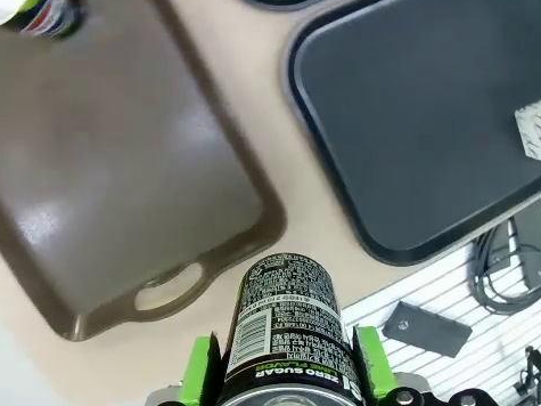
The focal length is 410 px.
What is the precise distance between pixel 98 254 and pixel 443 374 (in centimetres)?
61.3

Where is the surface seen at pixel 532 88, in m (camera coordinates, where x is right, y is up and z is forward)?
(0.284, 0.129, 0.376)

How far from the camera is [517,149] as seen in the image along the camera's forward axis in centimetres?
39.4

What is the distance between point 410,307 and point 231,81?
44.5cm

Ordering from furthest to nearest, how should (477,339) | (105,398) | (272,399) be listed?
1. (477,339)
2. (105,398)
3. (272,399)

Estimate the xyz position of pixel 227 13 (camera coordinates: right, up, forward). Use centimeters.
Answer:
(-3.9, 17.4, 35.1)

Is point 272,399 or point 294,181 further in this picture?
point 294,181

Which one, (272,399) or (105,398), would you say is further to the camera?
(105,398)

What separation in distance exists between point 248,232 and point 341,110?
0.482 feet

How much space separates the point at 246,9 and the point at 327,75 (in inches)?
3.81

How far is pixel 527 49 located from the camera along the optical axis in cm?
36.4

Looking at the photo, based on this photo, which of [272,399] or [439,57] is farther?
[439,57]

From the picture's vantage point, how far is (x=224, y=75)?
0.368 meters

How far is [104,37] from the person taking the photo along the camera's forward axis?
0.344 metres

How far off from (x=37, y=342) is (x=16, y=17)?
0.382 m

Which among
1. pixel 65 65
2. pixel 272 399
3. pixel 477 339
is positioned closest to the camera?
pixel 272 399

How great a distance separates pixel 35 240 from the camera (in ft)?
1.295

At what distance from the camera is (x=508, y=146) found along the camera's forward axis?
393 millimetres

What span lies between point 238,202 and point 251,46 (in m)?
0.147

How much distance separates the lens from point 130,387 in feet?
1.508

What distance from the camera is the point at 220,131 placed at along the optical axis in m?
0.375

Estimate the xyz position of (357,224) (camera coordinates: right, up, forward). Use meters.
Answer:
(0.086, -0.020, 0.403)

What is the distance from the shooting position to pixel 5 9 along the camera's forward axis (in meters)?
0.224
